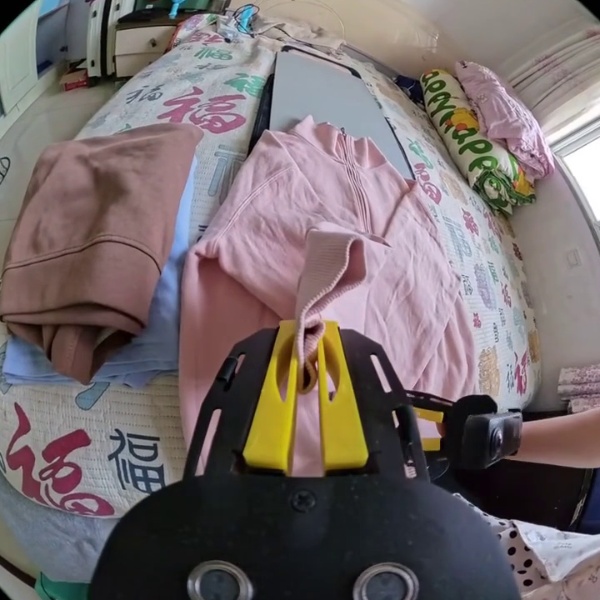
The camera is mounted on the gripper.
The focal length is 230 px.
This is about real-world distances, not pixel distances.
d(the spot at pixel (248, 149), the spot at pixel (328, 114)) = 0.296 metres
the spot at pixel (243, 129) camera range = 0.381 metres
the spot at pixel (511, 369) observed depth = 0.553 metres
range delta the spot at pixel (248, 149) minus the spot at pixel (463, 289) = -0.145 metres
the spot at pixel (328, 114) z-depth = 0.496 metres
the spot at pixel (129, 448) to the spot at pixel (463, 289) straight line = 0.710 metres
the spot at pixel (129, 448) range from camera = 0.179 metres
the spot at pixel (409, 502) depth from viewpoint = 0.039 metres
